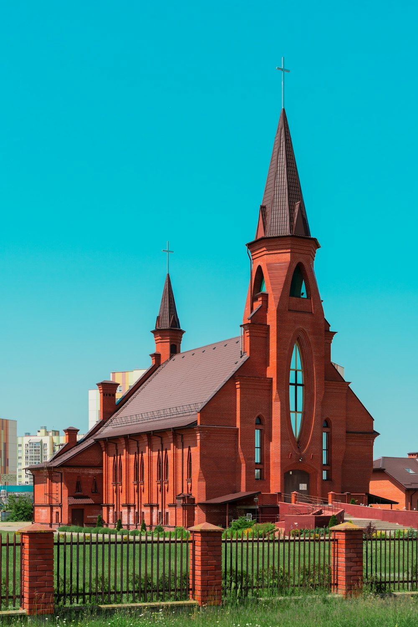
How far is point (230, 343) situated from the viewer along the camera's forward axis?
187 feet

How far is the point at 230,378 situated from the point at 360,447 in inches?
452

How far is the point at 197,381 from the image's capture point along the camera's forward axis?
57.4 metres

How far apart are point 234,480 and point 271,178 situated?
20.0m

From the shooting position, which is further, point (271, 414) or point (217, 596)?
point (271, 414)

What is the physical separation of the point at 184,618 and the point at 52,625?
2.67m

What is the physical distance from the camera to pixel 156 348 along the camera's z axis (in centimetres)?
7288

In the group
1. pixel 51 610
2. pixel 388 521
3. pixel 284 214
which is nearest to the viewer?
pixel 51 610

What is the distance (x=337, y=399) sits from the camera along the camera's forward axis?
54719 mm

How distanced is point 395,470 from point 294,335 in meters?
22.0

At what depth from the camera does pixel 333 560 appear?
776 inches

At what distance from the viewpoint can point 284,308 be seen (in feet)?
171

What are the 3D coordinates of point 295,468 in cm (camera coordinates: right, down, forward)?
(530, 954, 5103)

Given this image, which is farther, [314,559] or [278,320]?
[278,320]

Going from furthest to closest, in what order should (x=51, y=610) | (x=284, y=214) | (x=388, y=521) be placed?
1. (x=284, y=214)
2. (x=388, y=521)
3. (x=51, y=610)

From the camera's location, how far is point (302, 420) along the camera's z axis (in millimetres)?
52250

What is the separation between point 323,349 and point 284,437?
6.58m

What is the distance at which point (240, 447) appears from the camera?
164ft

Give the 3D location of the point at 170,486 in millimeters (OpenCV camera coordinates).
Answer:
(-2474, 11088, 53156)

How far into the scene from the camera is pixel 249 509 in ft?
160

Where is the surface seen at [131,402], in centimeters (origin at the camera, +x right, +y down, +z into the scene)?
(-637, 733, 6825)

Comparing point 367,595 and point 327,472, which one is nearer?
point 367,595

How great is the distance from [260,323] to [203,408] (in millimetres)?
6802
